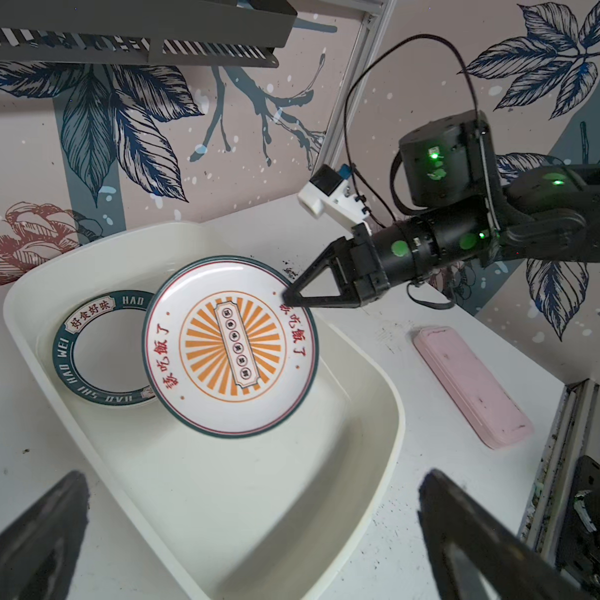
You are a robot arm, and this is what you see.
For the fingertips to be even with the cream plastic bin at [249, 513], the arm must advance 0.175 m.
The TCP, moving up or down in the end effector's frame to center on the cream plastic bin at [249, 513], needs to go 0.290 m down.
